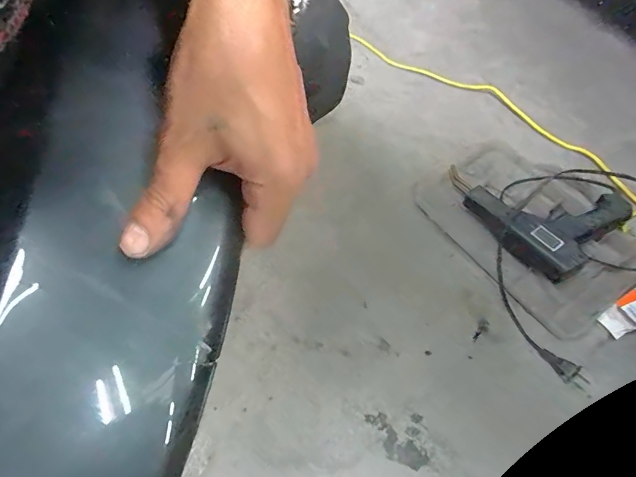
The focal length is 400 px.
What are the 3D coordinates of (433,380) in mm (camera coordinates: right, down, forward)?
(145, 179, 499)

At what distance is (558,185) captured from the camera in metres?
0.626

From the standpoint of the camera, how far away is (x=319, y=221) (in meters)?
0.623

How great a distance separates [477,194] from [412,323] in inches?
8.56

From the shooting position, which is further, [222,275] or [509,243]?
[509,243]

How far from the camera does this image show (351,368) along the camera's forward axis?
517mm

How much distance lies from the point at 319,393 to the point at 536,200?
1.457ft

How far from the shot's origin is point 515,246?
1.826ft

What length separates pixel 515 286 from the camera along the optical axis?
1.802ft

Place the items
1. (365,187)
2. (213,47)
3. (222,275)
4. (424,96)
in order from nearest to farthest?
(213,47) → (222,275) → (365,187) → (424,96)

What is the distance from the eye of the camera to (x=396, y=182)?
2.188 feet

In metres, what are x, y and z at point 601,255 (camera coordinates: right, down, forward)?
(0.396, 0.024, 0.556)

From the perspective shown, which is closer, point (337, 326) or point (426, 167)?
point (337, 326)

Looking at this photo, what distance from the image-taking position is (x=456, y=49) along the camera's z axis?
86.5cm

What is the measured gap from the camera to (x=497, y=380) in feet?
1.628

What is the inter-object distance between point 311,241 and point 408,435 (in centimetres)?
28.8

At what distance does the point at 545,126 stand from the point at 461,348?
18.47 inches

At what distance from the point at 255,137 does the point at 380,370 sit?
0.411 meters

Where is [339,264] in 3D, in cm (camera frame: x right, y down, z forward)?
(3.2, 3.8, 58.4)

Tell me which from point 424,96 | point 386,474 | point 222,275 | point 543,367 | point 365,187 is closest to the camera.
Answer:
point 222,275

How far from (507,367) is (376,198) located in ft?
1.016

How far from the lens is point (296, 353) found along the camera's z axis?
527 millimetres
